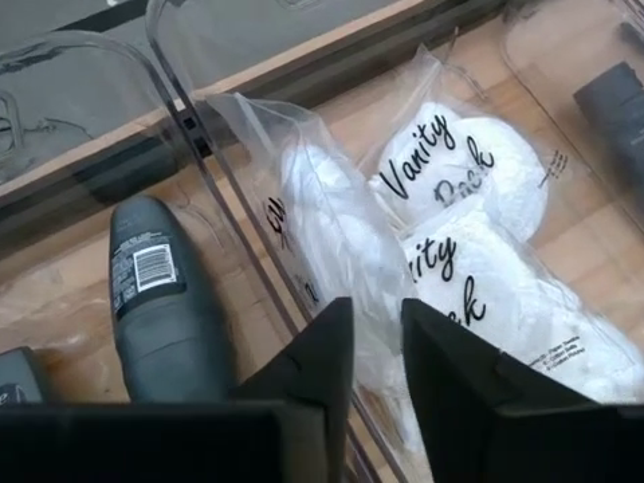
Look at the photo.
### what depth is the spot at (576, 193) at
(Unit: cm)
About 23.2 cm.

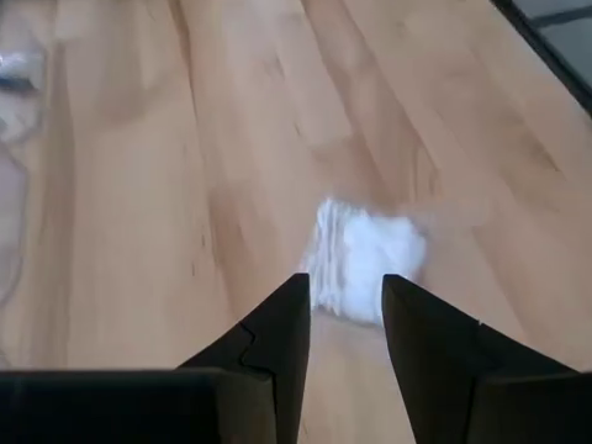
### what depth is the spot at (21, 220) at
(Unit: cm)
About 33.5 cm.

